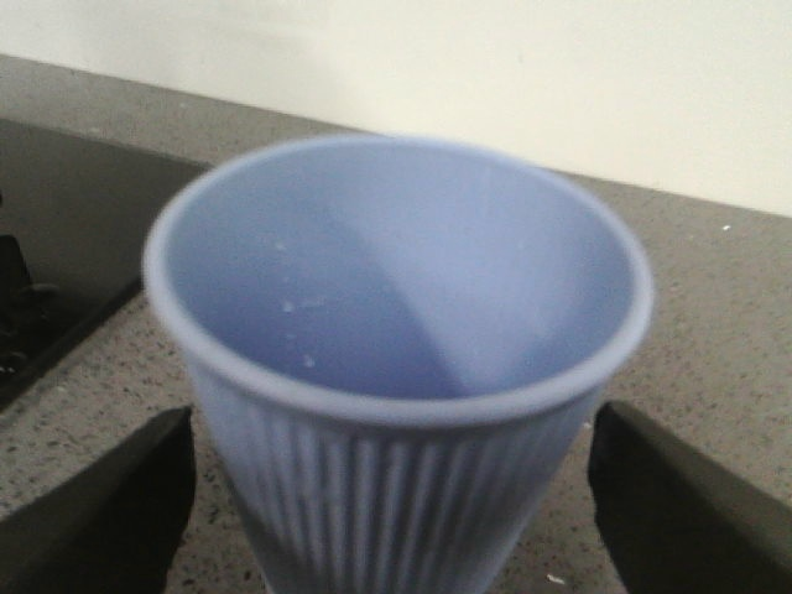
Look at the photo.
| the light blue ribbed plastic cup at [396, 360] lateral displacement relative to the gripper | Left: 0.1 centimetres |
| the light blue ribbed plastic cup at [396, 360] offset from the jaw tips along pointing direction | 3.2 centimetres |
